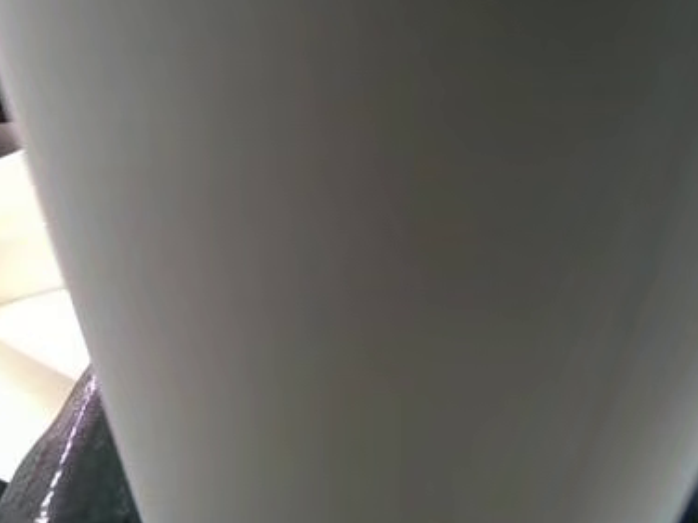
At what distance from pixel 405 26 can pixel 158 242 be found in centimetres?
2.1

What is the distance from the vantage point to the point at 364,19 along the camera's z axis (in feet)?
0.126

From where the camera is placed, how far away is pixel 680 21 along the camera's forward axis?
0.041 metres

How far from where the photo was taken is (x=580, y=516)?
0.198 ft

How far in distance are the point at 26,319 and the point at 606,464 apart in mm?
306

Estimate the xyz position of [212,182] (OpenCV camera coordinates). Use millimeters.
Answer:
(-8, -5, 44)

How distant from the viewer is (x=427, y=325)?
0.049m

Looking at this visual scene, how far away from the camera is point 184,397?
0.179 feet

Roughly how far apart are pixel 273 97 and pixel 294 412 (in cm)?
2.3

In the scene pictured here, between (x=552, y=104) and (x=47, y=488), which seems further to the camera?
(x=47, y=488)

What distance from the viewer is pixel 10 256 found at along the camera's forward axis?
0.360 metres

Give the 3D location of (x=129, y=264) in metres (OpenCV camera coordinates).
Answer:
(-0.015, 0.000, 0.050)

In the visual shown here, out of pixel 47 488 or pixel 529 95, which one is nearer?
pixel 529 95

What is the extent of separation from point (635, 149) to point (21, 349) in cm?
28.6

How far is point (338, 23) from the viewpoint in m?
0.039

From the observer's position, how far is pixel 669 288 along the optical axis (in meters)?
0.051

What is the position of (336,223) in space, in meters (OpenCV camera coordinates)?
(-0.001, -0.002, 0.045)

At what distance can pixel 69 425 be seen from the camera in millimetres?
69

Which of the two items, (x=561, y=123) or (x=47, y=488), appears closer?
(x=561, y=123)

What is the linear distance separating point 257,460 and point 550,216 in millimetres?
27

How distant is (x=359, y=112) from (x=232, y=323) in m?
0.017
